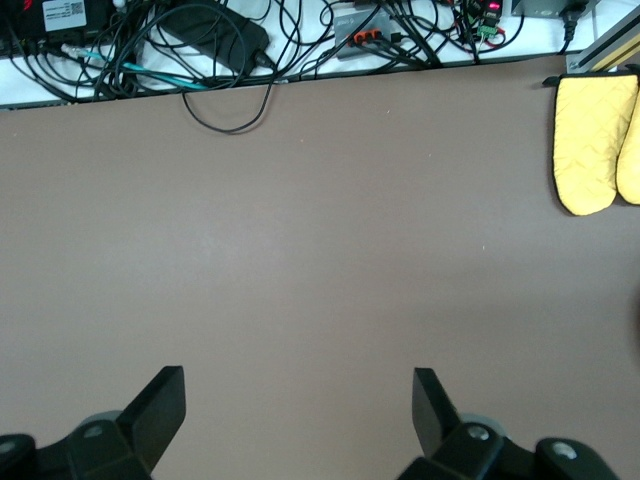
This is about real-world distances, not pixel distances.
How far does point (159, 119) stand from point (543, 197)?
0.677m

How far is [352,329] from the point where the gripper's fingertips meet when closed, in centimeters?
50.0

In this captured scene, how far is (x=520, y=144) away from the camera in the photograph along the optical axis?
653 millimetres

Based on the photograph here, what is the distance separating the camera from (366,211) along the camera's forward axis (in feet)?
2.166

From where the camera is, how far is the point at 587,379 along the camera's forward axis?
25.10 inches

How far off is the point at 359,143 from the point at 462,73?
214 millimetres

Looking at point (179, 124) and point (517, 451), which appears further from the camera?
point (179, 124)

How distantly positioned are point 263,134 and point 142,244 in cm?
28.6

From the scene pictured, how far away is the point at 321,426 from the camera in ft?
2.138

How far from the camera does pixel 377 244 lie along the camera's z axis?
0.657 metres

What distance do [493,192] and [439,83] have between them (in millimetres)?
209

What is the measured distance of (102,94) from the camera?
689mm

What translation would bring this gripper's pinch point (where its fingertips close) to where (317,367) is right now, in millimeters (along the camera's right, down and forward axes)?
(1, 146, 490)

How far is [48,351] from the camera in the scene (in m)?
0.678

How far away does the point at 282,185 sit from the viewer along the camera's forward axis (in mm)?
668

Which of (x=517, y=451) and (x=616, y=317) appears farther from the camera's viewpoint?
(x=616, y=317)

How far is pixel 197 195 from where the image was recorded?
0.675m

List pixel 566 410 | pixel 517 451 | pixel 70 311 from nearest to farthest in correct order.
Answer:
pixel 517 451, pixel 566 410, pixel 70 311

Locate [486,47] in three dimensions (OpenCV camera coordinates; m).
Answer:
(0.284, -0.342, 0.668)

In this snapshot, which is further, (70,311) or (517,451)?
(70,311)

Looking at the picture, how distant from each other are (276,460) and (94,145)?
63.6 centimetres

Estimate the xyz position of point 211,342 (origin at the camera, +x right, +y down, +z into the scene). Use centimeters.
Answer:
(-19.2, 16.9, 66.5)

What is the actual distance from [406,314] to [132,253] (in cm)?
48.6

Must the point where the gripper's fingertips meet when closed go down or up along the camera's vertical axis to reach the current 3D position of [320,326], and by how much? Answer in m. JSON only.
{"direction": "down", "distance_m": 0.077}

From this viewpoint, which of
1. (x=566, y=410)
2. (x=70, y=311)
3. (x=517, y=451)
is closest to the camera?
(x=517, y=451)

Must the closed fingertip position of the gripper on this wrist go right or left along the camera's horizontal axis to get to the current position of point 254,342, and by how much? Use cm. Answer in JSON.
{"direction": "left", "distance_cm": 10.7}

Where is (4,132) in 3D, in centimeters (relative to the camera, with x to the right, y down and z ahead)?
(-57.5, -20.2, 69.5)
